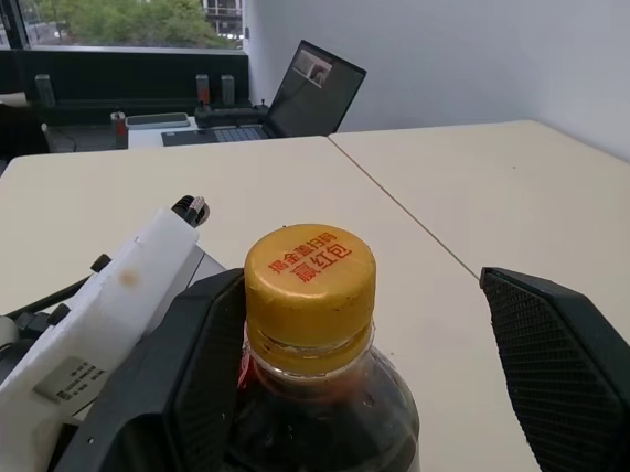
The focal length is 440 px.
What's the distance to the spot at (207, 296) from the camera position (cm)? approx. 7.7 centimetres
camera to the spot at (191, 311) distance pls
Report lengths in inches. approx. 2.9 inches
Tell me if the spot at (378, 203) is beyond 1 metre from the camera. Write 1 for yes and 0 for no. 0
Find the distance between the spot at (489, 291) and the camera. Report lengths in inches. approx. 3.8 inches
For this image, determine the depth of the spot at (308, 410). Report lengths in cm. approx. 9.5 centimetres
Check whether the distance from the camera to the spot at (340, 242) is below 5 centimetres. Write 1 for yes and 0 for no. 0
